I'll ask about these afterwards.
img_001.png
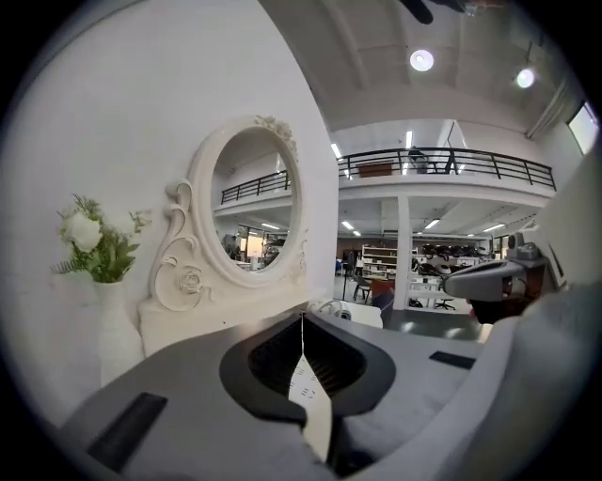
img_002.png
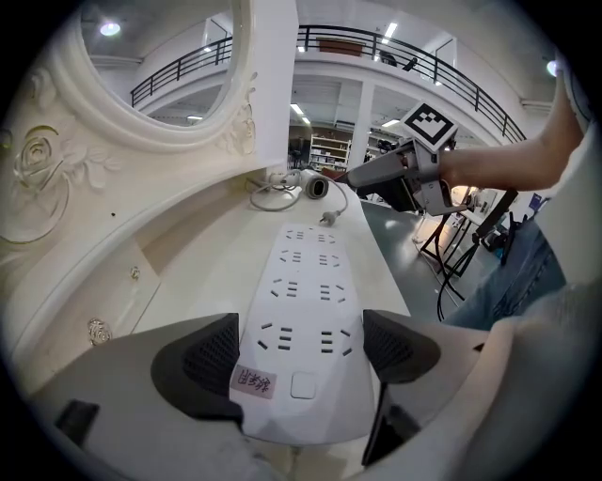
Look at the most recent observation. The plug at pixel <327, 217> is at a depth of 27.3 cm.
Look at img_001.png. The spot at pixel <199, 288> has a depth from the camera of 29.8 cm.
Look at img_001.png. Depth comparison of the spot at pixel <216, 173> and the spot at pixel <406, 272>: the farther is the spot at pixel <406, 272>.
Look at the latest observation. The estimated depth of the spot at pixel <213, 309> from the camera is 11.9 cm.
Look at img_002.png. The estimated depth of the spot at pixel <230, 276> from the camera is 15.5 cm.
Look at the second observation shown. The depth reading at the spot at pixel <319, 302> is 10.5 cm.
